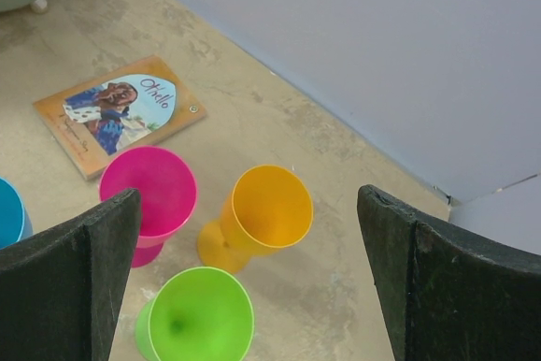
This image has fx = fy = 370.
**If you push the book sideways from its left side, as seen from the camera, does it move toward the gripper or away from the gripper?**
Toward the gripper.

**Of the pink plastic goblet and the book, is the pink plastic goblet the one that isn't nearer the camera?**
No.

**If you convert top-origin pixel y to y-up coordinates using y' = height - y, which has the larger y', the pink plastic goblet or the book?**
The book.

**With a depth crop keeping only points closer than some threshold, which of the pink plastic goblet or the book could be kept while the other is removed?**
The pink plastic goblet.

